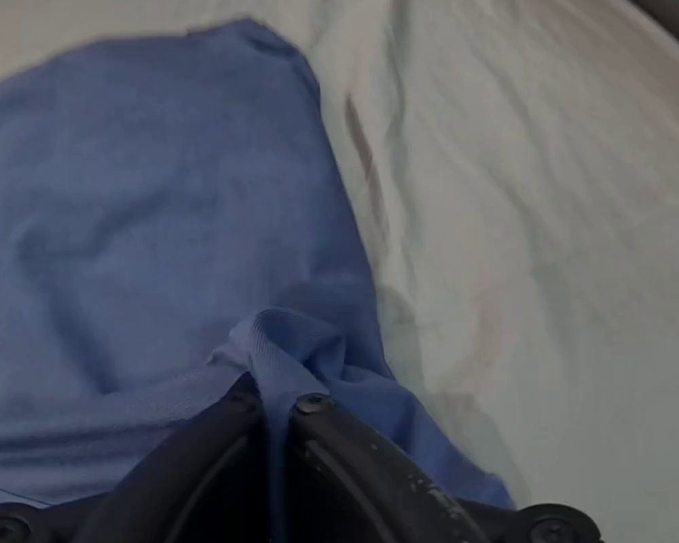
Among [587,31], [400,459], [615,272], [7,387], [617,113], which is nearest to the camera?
[400,459]

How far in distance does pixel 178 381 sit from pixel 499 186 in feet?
0.507

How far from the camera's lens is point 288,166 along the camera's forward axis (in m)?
0.139

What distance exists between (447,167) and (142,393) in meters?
0.154

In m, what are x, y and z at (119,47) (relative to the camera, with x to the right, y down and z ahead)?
(-0.120, -0.121, 0.162)

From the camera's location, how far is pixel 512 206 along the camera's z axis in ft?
0.535

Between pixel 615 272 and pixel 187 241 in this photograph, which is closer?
pixel 187 241

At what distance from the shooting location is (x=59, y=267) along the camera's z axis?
0.393ft

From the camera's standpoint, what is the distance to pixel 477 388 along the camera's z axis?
4.98 inches

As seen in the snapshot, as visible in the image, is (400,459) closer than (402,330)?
Yes

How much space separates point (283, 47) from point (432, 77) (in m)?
0.091

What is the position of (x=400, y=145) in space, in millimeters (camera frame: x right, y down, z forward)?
(30, -59, 177)

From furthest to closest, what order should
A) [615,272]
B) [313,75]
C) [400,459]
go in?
[313,75] > [615,272] > [400,459]

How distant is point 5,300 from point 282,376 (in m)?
0.113

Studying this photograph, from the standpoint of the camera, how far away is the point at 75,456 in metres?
0.096

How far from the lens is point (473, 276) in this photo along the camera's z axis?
0.146m

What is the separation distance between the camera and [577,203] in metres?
0.166

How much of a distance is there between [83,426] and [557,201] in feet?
0.692

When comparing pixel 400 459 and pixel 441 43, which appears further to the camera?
pixel 441 43

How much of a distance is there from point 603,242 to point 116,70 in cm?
25.4

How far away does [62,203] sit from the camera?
12.8cm

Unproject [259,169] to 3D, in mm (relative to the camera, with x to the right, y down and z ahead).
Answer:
(-30, -38, 138)

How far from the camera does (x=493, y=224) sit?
0.158m
